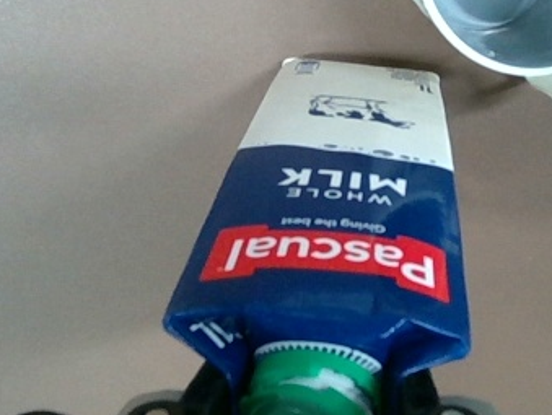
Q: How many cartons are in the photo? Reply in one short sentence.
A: There is one carton.
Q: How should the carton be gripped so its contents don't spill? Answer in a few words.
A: Gently, without squeezing the sides.
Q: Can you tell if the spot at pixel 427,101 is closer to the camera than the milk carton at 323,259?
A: No.
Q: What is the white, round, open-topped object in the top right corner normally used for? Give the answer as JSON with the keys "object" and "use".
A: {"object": "white round container", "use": "holding things such as food or drink"}
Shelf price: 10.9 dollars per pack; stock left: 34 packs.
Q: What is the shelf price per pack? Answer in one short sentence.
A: The shelf price is 10.9 dollars per pack.
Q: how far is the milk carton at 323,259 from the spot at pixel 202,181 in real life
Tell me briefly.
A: It comes to 204 millimeters.
